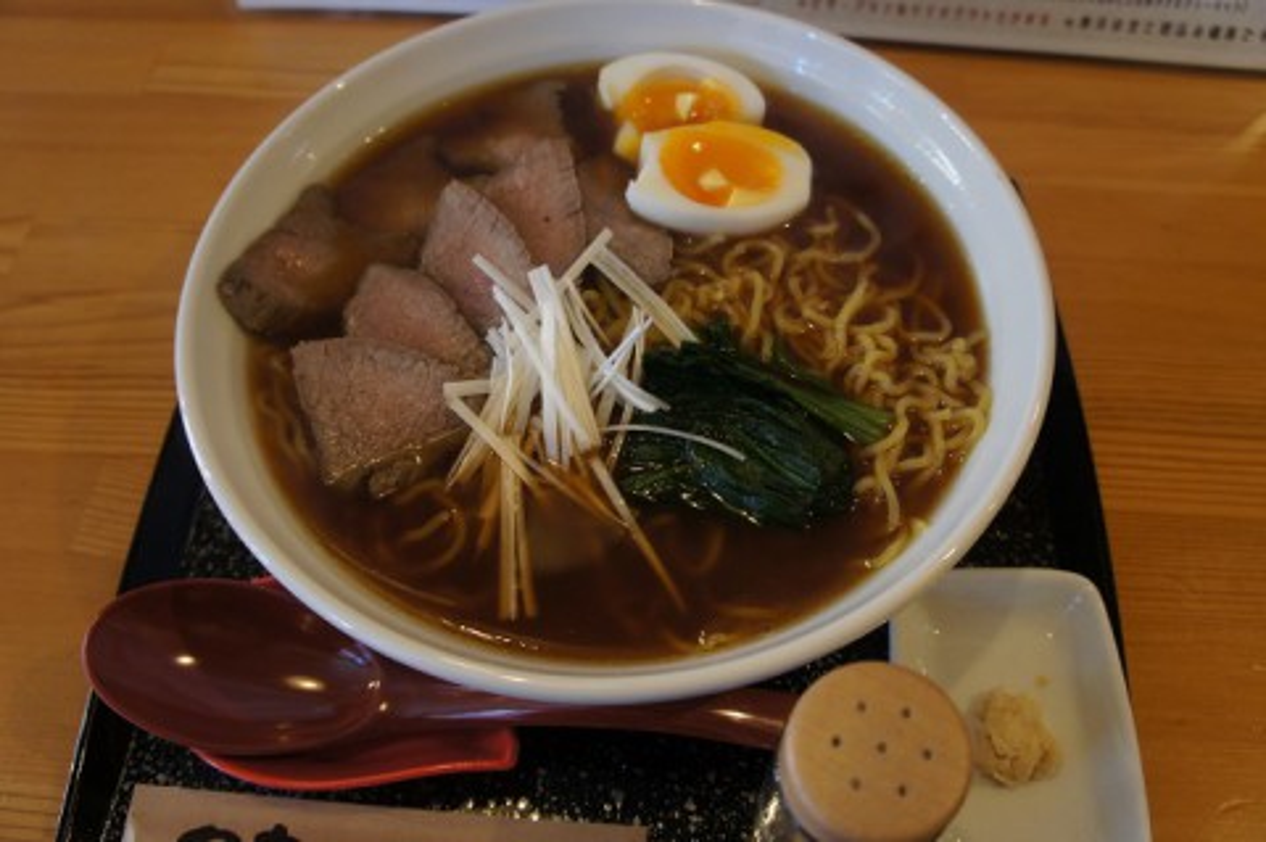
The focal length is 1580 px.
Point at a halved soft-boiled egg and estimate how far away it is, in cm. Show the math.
Position in the image: (721, 178)
Edges: (629, 186), (811, 175)
Size in the image = √((811 - 629)² + (186 - 175)²) = 182 px
Actual size ≈ 5.2 cm
Depth = focal length × actual size / size in the image = 1580 × 5.2 / 182 = 45.1 cm
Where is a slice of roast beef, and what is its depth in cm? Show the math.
Position in the image: (304, 270)
Edges: (230, 312), (396, 236)
Size in the image = √((396 - 230)² + (312 - 236)²) = 183 px
Actual size ≈ 4.8 cm
Depth = focal length × actual size / size in the image = 1580 × 4.8 / 183 = 41.4 cm
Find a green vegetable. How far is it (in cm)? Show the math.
Position in the image: (750, 426)
Edges: (639, 418), (882, 434)
Size in the image = √((882 - 639)² + (434 - 418)²) = 244 px
Actual size ≈ 6.1 cm
Depth = focal length × actual size / size in the image = 1580 × 6.1 / 244 = 39.5 cm
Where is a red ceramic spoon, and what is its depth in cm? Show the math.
Position in the image: (331, 682)
Edges: (83, 655), (779, 735)
Size in the image = √((779 - 83)² + (735 - 655)²) = 701 px
Actual size ≈ 16.2 cm
Depth = focal length × actual size / size in the image = 1580 × 16.2 / 701 = 36.5 cm
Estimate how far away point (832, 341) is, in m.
0.424
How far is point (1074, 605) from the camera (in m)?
0.386
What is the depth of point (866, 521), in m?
0.390
